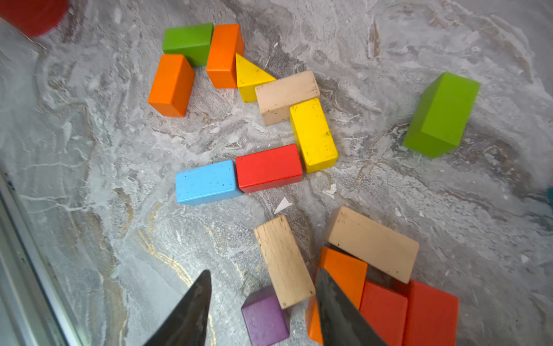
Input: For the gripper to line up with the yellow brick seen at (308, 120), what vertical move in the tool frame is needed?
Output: Up 46 mm
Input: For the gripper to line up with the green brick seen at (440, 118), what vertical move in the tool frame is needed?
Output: Up 52 mm
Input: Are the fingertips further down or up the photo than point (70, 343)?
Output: Up
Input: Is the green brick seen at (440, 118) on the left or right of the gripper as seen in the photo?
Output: Right
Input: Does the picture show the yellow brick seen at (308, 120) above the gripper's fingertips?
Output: Yes
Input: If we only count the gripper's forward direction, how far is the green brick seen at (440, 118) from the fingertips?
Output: About 102 mm
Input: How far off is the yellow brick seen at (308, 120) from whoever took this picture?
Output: About 180 mm
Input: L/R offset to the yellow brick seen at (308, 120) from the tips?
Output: Right 38 mm
